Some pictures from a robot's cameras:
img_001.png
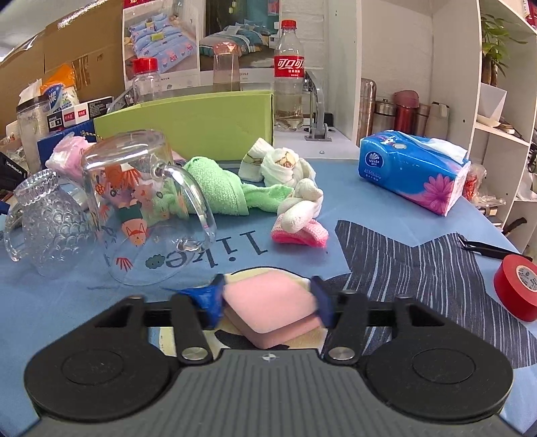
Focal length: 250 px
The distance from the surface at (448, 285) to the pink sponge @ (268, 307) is 14.6 centimetres.
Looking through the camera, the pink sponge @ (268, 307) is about 13.2 centimetres away.
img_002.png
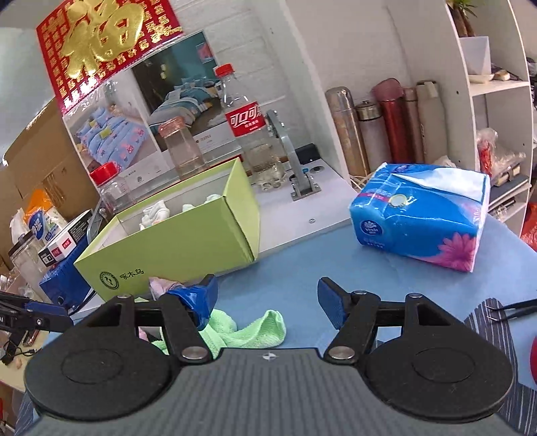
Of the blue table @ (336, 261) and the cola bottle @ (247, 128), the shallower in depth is the blue table.
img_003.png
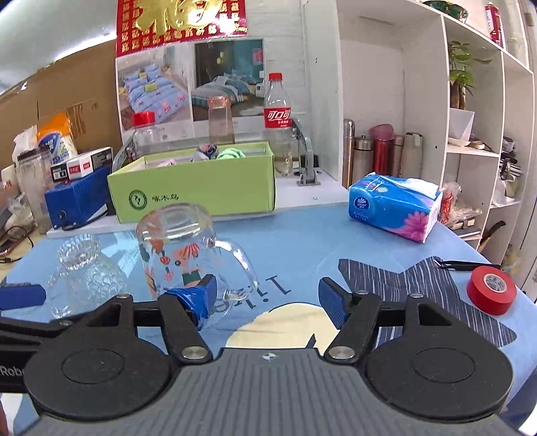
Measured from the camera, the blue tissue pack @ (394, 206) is 32.3 centimetres away.
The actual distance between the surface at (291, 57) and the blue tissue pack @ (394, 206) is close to 50.4 centimetres.
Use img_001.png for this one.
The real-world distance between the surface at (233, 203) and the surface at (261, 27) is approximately 51.2 centimetres.
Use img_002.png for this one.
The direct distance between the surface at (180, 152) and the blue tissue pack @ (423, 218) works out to 39.3 centimetres.
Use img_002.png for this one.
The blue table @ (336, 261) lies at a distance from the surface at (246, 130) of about 25.9 centimetres.
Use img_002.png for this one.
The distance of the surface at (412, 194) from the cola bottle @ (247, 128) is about 28.2 centimetres.
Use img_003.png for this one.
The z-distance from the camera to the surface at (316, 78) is 55.0 centimetres.
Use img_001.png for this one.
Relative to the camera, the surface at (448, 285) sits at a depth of 15.8 centimetres.
